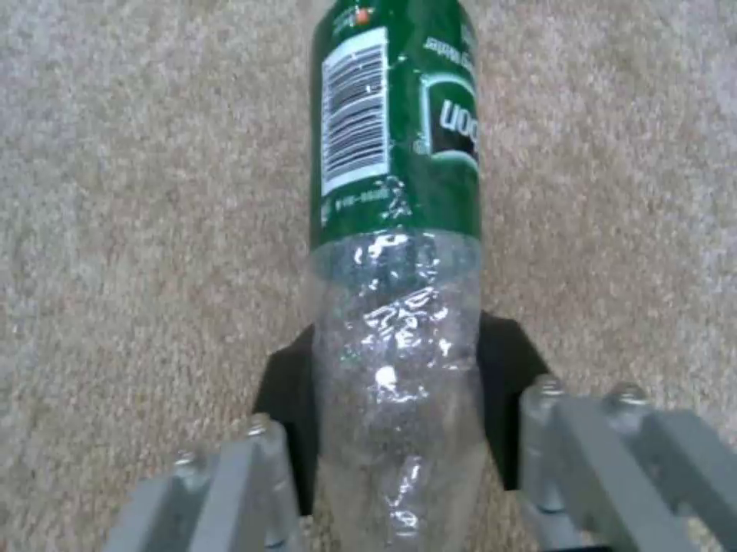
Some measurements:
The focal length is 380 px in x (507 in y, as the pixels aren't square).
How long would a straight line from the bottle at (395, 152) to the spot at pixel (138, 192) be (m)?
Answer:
Close to 0.102 metres.
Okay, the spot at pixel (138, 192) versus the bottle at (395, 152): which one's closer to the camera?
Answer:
Going with the bottle at (395, 152).
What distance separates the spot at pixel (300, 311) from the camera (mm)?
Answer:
About 134 millimetres.
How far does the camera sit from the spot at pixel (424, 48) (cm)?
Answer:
About 9.8 centimetres from the camera.
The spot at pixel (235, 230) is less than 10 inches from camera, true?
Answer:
yes
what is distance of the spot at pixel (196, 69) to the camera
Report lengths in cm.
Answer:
Looks like 15.5 centimetres.
